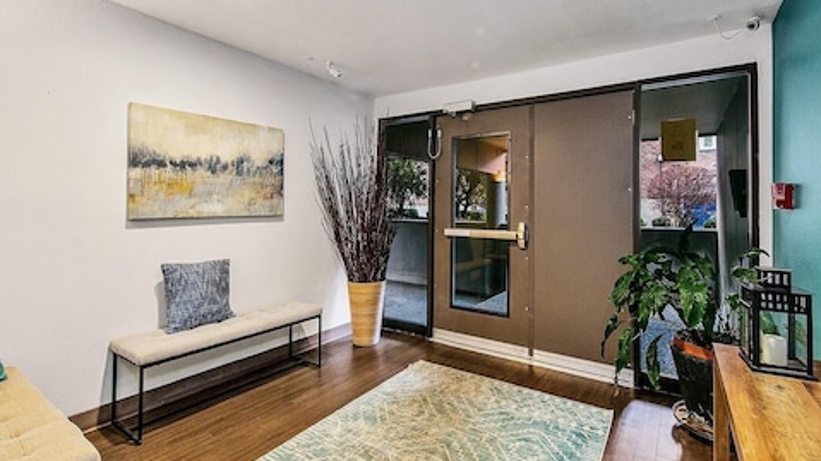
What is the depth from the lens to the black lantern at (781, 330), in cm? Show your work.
Edges: (775, 268), (777, 374)
True size across the view ≈ 35.8 cm
Size in pixels = sqrt((777 - 775)^2 + (374 - 268)^2) = 106 px
Focal length ≈ 410 px
Depth = focal length * true size / size in pixels = 410 * 35.8 / 106 = 138.5 cm
